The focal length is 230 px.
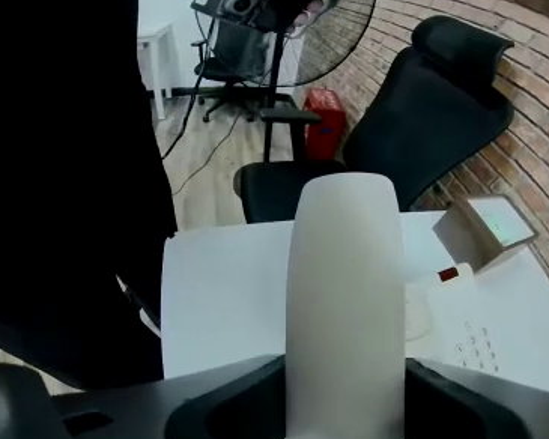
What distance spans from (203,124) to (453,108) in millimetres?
1969

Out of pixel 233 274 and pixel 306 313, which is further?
pixel 233 274

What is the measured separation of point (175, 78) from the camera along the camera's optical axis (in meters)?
2.23

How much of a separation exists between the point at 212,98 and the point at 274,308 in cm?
257.9

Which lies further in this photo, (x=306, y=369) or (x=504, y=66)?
(x=504, y=66)

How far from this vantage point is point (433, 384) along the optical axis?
0.05 m

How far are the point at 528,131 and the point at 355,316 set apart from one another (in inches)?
29.71

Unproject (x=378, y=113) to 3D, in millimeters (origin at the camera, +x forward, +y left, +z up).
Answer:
(778, -370, 419)

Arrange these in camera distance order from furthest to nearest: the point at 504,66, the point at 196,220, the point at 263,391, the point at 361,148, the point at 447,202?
1. the point at 196,220
2. the point at 361,148
3. the point at 447,202
4. the point at 504,66
5. the point at 263,391

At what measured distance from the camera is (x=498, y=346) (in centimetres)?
21.9

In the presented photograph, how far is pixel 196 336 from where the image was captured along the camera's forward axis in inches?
9.89

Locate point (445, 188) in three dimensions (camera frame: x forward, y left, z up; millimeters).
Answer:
(676, -611, 133)

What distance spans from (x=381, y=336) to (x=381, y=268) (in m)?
0.03

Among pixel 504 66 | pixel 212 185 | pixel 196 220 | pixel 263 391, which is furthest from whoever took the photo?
pixel 212 185

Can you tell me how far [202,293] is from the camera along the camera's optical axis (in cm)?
28.5

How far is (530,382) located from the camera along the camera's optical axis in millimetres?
162

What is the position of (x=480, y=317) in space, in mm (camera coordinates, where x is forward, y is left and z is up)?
(202, -267, -130)

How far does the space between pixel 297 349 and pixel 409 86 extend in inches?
34.86

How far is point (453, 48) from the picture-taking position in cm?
44.6

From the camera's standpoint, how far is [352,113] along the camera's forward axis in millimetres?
1276

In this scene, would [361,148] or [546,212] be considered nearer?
[546,212]

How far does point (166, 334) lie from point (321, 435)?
0.24 meters

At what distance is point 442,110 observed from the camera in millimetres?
534
